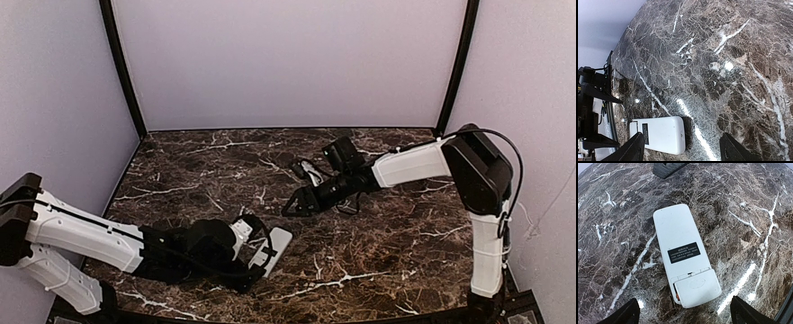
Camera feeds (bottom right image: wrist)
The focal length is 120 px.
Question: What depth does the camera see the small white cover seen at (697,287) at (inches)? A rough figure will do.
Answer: 5 inches or so.

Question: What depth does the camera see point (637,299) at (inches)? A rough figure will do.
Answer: 5 inches or so.

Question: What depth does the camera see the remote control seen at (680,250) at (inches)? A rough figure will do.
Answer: 5 inches or so.

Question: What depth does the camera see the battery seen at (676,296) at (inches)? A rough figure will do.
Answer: 5 inches or so.

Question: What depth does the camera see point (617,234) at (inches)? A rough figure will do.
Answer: 7 inches or so.

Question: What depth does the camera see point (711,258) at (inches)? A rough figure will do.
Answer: 6 inches or so.

